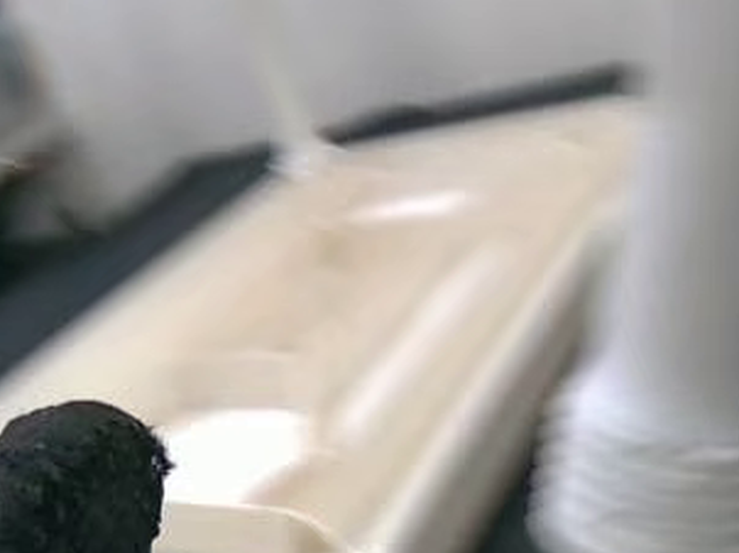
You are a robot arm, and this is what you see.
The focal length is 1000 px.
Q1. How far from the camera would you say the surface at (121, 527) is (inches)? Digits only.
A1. 3.5

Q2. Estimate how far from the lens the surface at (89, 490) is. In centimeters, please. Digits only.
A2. 8.3

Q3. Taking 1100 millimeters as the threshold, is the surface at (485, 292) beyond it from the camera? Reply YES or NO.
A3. NO

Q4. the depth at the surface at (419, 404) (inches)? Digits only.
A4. 16.2

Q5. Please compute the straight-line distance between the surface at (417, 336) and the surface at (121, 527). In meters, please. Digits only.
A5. 0.398

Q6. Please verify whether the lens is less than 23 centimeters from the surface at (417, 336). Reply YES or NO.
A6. NO

